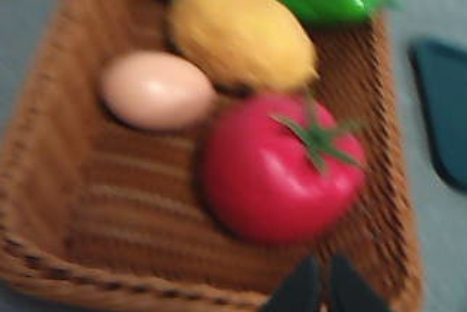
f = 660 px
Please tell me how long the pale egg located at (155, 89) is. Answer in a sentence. Along its longest axis, the pale egg located at (155, 89) measures 0.061 m.
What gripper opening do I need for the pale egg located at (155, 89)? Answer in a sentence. From the image, the width of the pale egg located at (155, 89) is estimated at 0.043 m.
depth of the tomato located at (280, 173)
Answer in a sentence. Along the camera's viewing axis, the tomato located at (280, 173) is 0.305 m out.
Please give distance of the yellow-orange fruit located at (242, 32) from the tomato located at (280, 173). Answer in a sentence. The straight-line distance between the yellow-orange fruit located at (242, 32) and the tomato located at (280, 173) is 0.107 m.
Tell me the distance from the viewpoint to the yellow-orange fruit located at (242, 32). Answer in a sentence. The estimated depth of the yellow-orange fruit located at (242, 32) from the camera is 0.377 m.
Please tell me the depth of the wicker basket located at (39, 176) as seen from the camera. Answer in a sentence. Judging by eye, the wicker basket located at (39, 176) is 0.290 m from the camera.
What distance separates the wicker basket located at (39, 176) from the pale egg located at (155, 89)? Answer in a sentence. The estimated distance from the pale egg located at (155, 89) to the wicker basket located at (39, 176) is 0.077 m.
